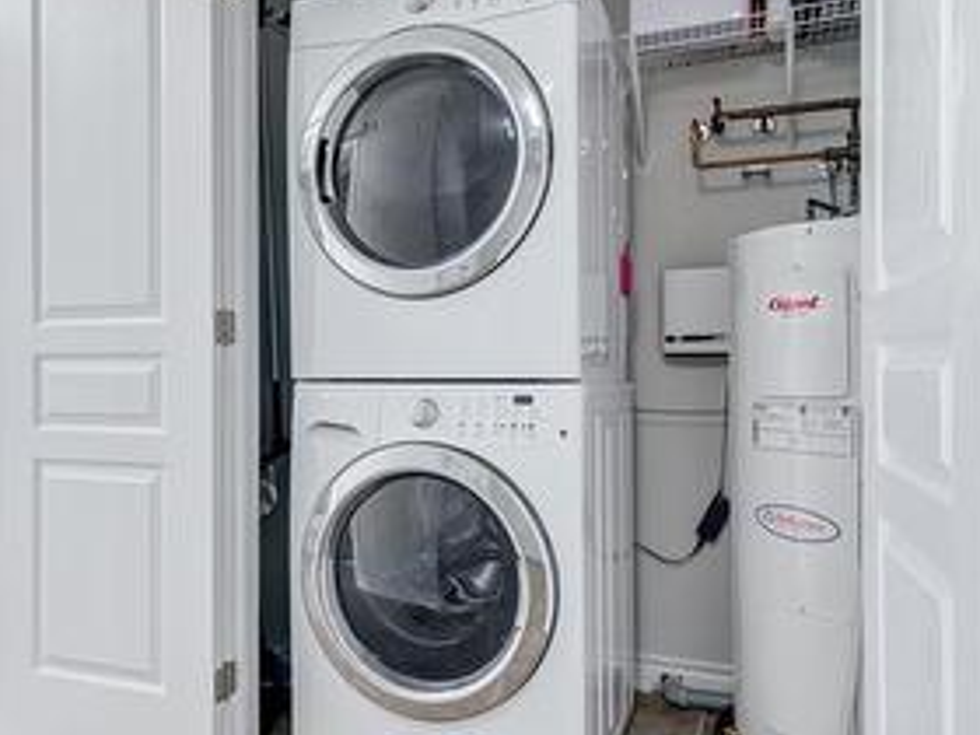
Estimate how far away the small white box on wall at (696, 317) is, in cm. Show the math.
Edge pixels: (695, 266), (695, 357)
Physical size ≈ 24.6 cm
Size in pixels = 357 - 266 = 91 px
Focal length ≈ 800 px
Depth = focal length × physical size / size in pixels = 800 × 24.6 / 91 = 216.3 cm
